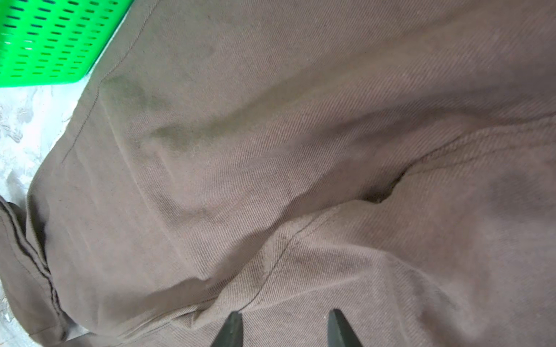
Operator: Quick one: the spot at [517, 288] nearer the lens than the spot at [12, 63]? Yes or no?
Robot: yes
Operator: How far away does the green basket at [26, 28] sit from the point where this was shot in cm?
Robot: 16.3 centimetres or so.
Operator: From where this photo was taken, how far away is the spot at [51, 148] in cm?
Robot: 30.1 centimetres or so.
